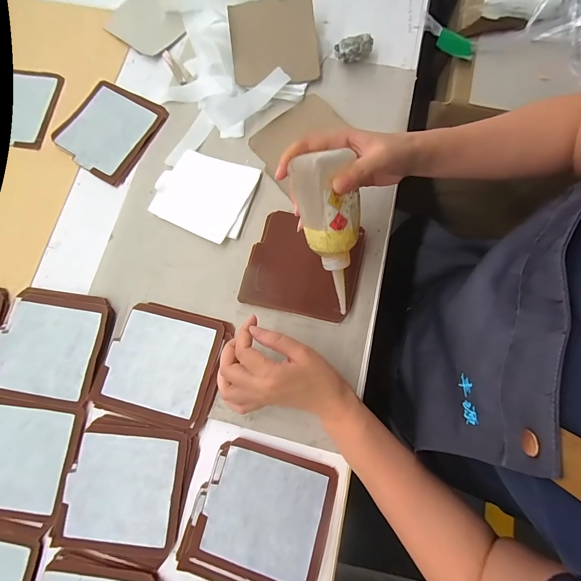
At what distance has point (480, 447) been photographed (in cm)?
22.5

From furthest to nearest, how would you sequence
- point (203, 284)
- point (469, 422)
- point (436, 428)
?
1. point (203, 284)
2. point (436, 428)
3. point (469, 422)

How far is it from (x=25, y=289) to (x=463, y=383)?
1.684ft

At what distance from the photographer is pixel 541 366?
0.198 meters

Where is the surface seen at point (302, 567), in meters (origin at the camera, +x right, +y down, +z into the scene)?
(0.012, 0.289, 0.314)

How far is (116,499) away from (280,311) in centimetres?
27.9

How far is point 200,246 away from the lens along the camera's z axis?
404 mm

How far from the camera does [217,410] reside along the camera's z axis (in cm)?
35.6

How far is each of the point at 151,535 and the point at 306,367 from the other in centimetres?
25.3

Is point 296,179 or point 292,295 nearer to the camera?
point 296,179

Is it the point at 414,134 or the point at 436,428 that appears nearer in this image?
the point at 436,428

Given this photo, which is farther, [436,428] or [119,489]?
[119,489]

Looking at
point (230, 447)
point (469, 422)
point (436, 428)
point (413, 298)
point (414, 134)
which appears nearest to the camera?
point (469, 422)

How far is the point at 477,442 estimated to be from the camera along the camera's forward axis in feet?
0.751

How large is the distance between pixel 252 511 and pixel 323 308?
239 millimetres

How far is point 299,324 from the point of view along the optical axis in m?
0.377

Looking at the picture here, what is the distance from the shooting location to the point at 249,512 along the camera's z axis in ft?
1.081

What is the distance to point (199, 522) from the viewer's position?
1.084 feet

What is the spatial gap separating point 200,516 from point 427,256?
0.504 m

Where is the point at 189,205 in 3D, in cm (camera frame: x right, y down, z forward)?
(-13.8, -11.6, 41.0)

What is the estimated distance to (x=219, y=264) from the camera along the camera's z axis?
400mm

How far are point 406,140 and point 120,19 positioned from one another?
0.509 m

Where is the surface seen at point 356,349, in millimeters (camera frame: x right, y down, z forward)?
(79, 72, 364)
